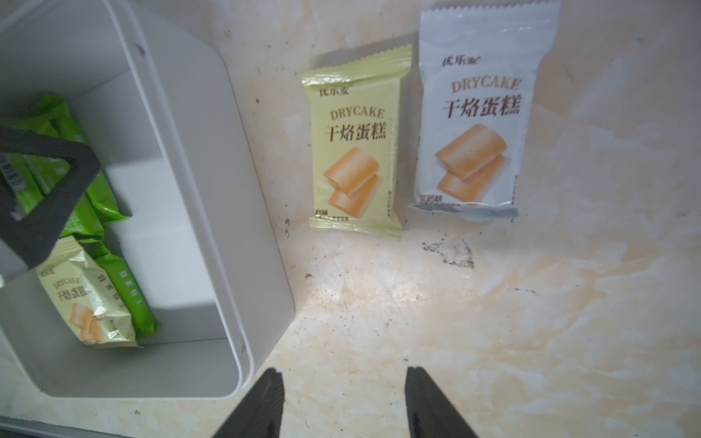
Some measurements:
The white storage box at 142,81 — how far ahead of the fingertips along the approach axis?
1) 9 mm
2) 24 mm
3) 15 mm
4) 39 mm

4

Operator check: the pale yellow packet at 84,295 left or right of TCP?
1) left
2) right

1

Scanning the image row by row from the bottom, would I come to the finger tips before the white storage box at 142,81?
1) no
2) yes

2

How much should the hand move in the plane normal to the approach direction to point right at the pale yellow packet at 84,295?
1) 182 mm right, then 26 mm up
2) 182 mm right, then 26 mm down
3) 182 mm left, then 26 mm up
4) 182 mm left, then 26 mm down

4

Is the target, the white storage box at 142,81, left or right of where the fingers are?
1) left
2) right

1

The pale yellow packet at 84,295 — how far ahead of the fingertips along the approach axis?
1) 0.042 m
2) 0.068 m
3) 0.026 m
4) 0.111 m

2

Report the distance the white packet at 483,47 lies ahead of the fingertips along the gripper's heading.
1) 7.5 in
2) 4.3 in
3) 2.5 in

3

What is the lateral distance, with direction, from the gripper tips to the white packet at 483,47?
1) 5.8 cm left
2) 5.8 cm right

2

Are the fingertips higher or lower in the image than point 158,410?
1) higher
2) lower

1

